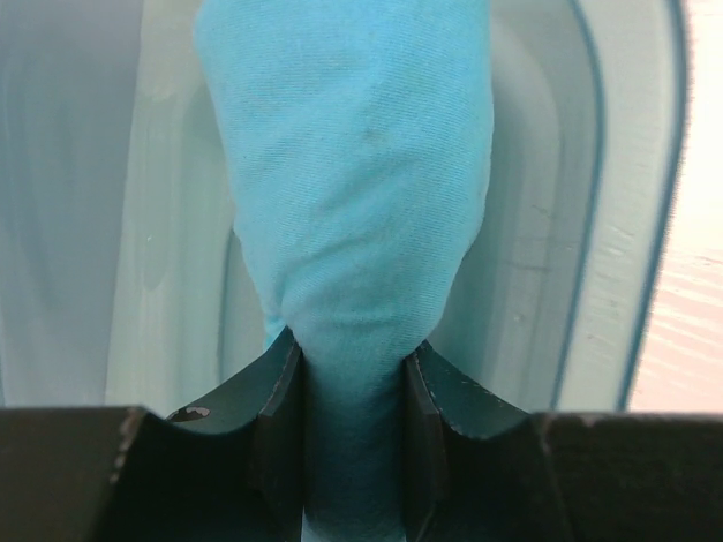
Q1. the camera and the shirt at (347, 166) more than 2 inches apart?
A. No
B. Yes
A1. B

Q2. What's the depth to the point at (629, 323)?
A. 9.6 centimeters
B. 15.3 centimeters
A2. B

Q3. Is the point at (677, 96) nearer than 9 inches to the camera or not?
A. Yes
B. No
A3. A

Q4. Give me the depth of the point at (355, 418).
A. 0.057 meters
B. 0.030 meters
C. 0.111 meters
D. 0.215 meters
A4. C

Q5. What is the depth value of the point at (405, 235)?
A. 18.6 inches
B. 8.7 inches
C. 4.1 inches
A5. C

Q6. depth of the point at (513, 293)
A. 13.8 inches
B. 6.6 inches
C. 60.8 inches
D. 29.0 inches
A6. B

